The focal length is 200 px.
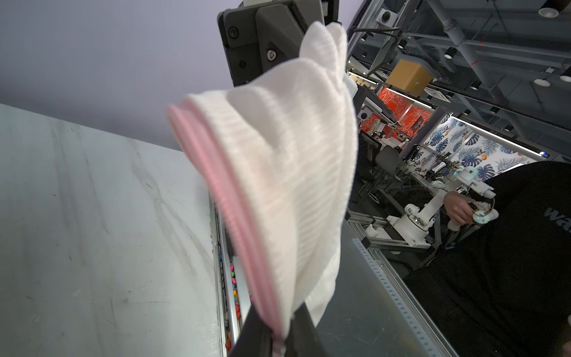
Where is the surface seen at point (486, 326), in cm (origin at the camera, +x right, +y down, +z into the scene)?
(69.8, 47.9, 68.1)

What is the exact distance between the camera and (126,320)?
265 mm

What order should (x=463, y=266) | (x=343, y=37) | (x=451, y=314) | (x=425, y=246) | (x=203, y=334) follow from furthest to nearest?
(x=425, y=246), (x=463, y=266), (x=451, y=314), (x=203, y=334), (x=343, y=37)

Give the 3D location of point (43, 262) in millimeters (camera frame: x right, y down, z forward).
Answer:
(-319, 110, 269)

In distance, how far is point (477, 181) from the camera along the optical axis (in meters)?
0.67

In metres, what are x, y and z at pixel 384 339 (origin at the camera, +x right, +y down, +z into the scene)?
(0.230, 0.342, 0.446)

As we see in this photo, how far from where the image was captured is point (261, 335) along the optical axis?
0.206 feet

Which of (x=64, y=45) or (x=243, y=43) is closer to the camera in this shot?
(x=243, y=43)

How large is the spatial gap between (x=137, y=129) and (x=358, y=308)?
760mm

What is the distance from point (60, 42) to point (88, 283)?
0.51m

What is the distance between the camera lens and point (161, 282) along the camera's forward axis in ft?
1.05

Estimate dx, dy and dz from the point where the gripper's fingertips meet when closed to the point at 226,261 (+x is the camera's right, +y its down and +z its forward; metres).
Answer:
(-0.111, 0.113, 0.312)

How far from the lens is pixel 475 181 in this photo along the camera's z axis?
0.67 metres

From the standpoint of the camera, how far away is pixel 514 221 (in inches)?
27.64

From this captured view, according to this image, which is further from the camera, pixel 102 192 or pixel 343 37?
pixel 102 192

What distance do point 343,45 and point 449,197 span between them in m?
0.88

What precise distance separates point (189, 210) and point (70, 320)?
0.24 m

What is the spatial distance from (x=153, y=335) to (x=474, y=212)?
879 mm

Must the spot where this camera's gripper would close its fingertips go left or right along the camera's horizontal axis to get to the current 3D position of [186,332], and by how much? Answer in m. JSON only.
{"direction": "left", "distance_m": 0.136}

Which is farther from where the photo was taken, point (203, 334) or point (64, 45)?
point (64, 45)

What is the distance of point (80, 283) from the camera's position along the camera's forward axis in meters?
0.27

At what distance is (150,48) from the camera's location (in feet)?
1.67

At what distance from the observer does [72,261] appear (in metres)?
0.29

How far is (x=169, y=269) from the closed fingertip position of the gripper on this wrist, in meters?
0.33

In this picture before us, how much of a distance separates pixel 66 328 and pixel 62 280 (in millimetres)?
61

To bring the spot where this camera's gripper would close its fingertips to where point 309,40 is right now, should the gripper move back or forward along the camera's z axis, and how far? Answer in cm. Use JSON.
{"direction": "back", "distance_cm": 1.7}

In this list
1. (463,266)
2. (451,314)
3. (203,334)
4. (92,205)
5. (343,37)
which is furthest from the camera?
(463,266)
